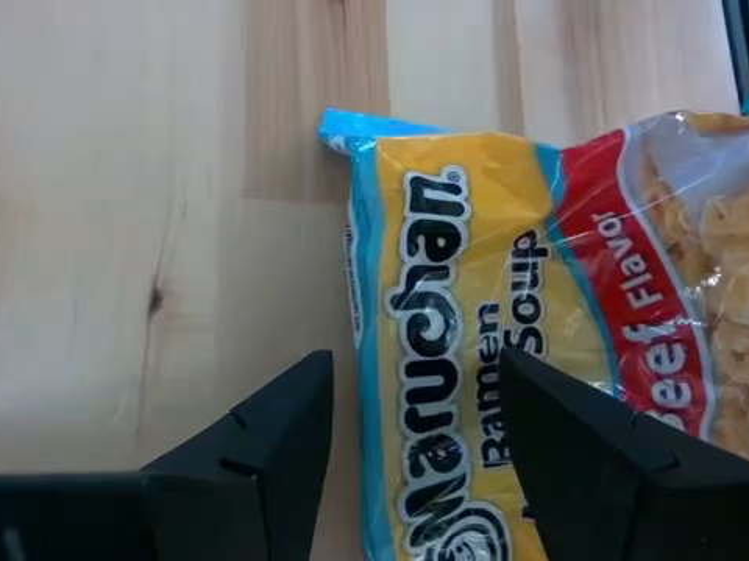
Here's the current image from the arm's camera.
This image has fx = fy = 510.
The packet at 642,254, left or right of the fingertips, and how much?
2.0 inches right.

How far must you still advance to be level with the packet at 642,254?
~0.4 inches.

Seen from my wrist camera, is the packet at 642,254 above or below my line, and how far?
0.9 inches up.

